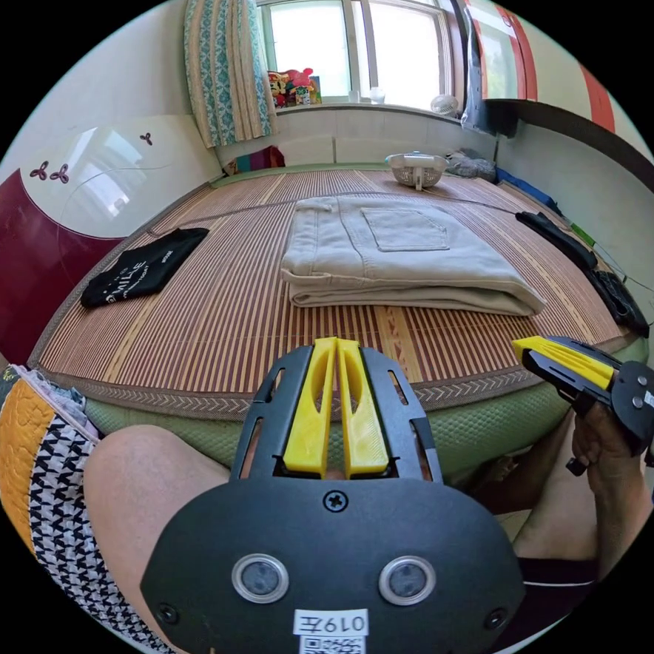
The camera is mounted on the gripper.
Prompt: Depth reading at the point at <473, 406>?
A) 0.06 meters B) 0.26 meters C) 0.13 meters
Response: B) 0.26 meters

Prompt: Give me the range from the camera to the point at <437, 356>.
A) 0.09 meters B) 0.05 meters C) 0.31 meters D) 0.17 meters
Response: C) 0.31 meters

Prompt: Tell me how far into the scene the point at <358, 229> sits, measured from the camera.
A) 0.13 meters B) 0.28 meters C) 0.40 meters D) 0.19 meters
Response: C) 0.40 meters

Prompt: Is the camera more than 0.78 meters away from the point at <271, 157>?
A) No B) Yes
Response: B) Yes

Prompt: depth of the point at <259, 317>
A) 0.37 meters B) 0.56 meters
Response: A) 0.37 meters

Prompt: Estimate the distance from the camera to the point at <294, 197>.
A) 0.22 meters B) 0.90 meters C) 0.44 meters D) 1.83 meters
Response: B) 0.90 meters

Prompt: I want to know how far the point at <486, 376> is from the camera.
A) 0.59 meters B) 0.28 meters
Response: B) 0.28 meters

